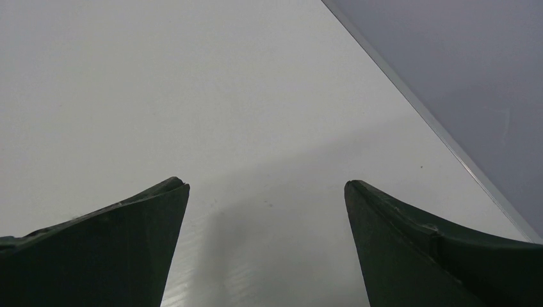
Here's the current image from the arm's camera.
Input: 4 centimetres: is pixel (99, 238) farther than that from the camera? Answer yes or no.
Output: Yes.
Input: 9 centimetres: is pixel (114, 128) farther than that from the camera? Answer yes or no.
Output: Yes.
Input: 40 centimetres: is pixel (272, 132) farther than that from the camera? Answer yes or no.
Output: No.
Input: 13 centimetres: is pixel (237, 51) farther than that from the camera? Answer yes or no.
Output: Yes.
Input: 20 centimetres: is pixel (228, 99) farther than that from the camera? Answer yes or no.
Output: Yes.
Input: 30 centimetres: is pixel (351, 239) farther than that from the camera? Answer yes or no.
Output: No.
